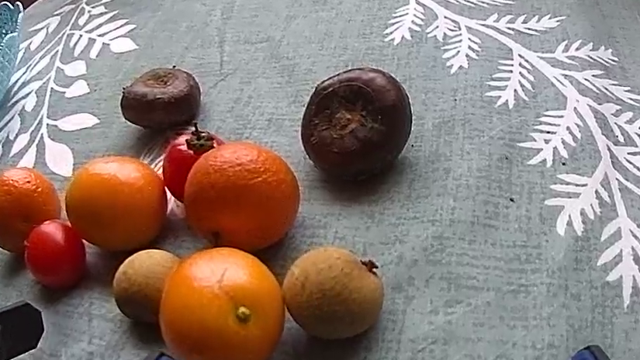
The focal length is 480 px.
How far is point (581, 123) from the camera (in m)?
0.181
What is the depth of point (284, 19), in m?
0.276
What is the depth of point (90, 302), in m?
0.158
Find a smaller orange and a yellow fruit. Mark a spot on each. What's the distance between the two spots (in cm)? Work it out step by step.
Smaller orange: pixel (221, 311), depth ≈ 11.6 cm
Yellow fruit: pixel (333, 293), depth ≈ 13.0 cm
Gap in the image plane ≈ 2.8 cm
Depth gap = 13.0 − 11.6 = 1.4 cm
Total distance = √(gap in the image plane² + depth gap²) = √(2.8² + 1.4²) = 3.1 cm
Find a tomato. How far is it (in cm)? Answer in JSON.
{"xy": [53, 247], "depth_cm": 15.6}
